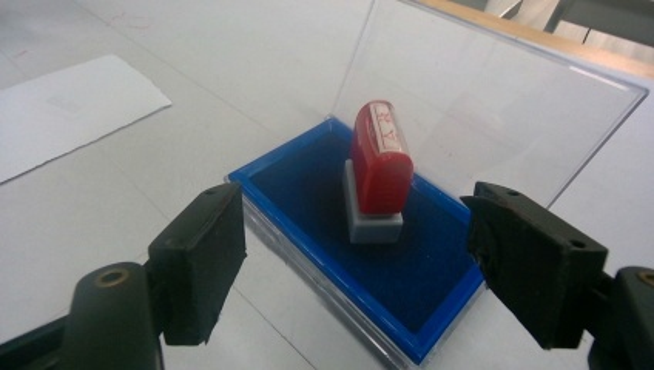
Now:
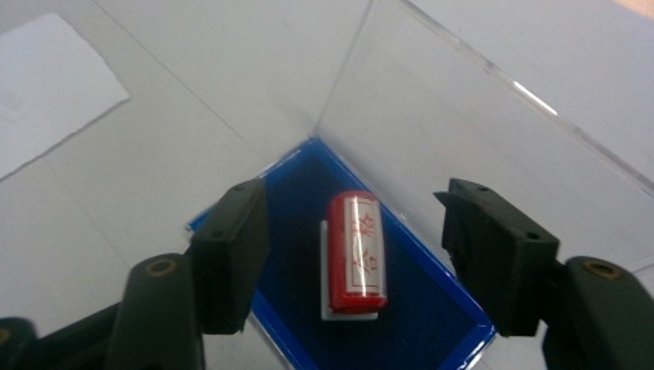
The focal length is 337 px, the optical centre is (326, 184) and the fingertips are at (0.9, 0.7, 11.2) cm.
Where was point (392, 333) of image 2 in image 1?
[417, 251]
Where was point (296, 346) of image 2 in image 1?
[331, 261]
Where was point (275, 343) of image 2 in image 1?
[312, 257]
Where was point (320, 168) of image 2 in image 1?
[337, 139]
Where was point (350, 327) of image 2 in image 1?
[378, 248]
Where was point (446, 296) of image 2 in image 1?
[461, 224]
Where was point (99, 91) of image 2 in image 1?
[146, 100]
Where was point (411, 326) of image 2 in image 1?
[433, 246]
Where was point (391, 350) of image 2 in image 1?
[418, 265]
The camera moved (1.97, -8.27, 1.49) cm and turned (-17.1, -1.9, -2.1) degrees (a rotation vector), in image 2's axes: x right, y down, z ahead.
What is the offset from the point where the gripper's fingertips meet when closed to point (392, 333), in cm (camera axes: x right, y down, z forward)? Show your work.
In image 1: (417, 251)
Lens distortion: small
Corrected for the turn = (417, 251) rotated by (17.1, 1.9, 2.1) degrees = (427, 153)
Parallax in y = 153 - 333 = -180 px
Pixels from centre = 153 - 184 = -31 px
Depth = (focal length * move down - pixels from centre * move ahead) / parallax = (337 * (-8.27) - (-31) * 1.49) / (-180) = (-2786.99 - (-46.19)) / (-180) = -2740.8 / (-180) = 15.2 cm
Right of the camera = (x - centre x) * depth / focal length = (392 - 326) * 15.2 / 337 = 3.0 cm
Down from the camera = (y - centre y) * depth / focal length = (333 - 184) * 15.2 / 337 = 6.7 cm
Offset = (right, down, depth) - fingertips = (3.0, 6.7, 15.2) - (0.9, 0.7, 11.2) = (2.1, 6.0, 4.0) cm
Is that point where the fingertips would close? no
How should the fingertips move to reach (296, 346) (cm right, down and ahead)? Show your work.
In image 1: (331, 261)
Lens distortion: small
Corrected for the turn = (331, 261) rotated by (17.1, 1.9, 2.1) degrees = (341, 159)
Parallax in y = 159 - 346 = -187 px
Pixels from centre = 159 - 184 = -25 px
Depth = (focal length * move down - pixels from centre * move ahead) / parallax = (337 * (-8.27) - (-25) * 1.49) / (-187) = (-2786.99 - (-37.25)) / (-187) = -2749.74 / (-187) = 14.7 cm
Right of the camera = (x - centre x) * depth / focal length = (296 - 326) * 14.7 / 337 = -1.3 cm
Down from the camera = (y - centre y) * depth / focal length = (346 - 184) * 14.7 / 337 = 7.1 cm
Offset = (right, down, depth) - fingertips = (-1.3, 7.1, 14.7) - (0.9, 0.7, 11.2) = (-2.2, 6.4, 3.5) cm
Is that point where the fingertips would close? no
